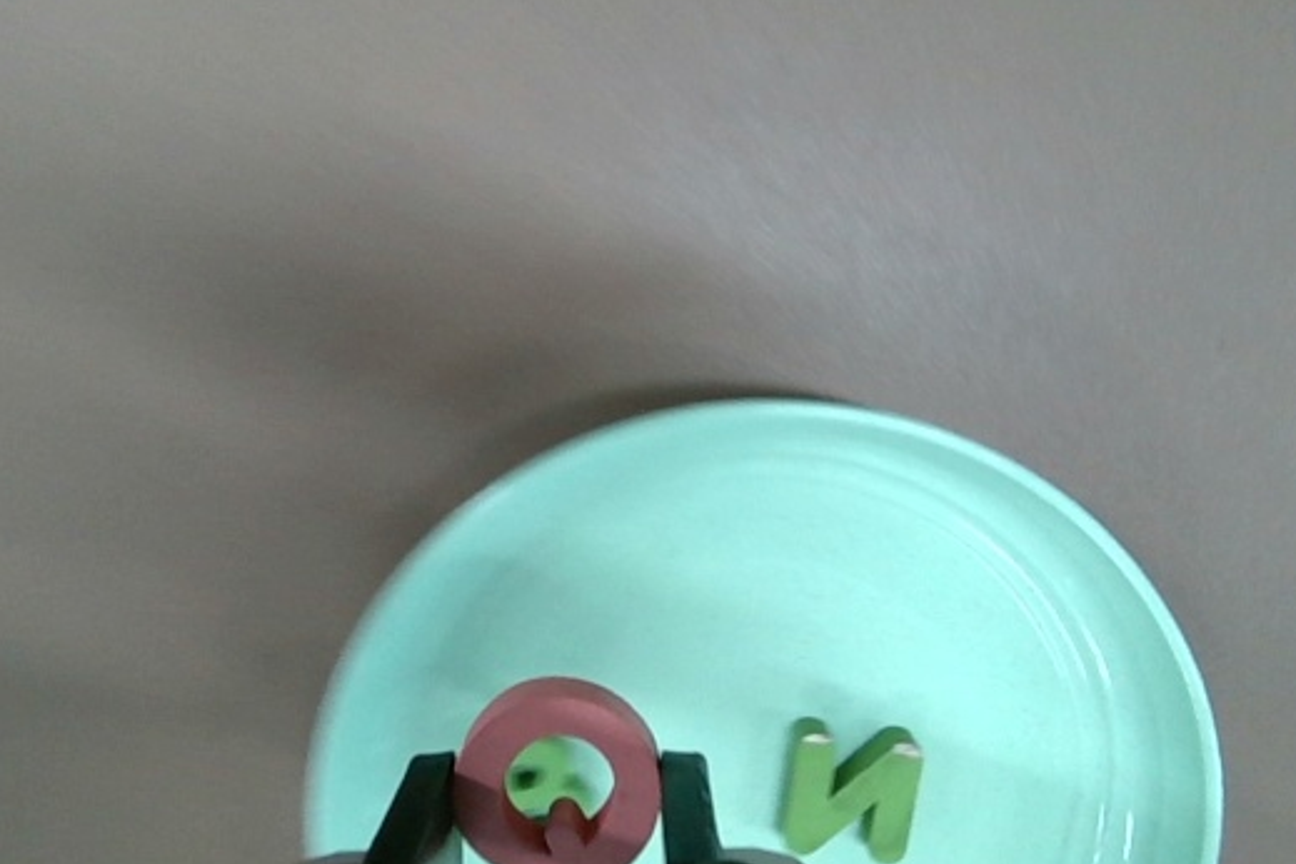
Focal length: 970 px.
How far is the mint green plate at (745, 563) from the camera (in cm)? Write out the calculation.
Actual span ~ 17.7 cm
Edges: (385, 588), (1218, 764)
Apparent span = sqrt((1218 - 385)**2 + (764 - 588)**2) = 851 px
Distance from the camera = focal length * actual span / apparent span = 970 * 17.7 / 851 = 20.2 cm
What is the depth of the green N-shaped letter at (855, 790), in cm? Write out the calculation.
Actual span ~ 3.0 cm
Edges: (788, 783), (915, 798)
Apparent span = sqrt((915 - 788)**2 + (798 - 783)**2) = 128 px
Distance from the camera = focal length * actual span / apparent span = 970 * 3.0 / 128 = 22.7 cm
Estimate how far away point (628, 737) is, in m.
0.15
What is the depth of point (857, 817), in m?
0.23
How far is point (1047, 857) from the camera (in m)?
0.23
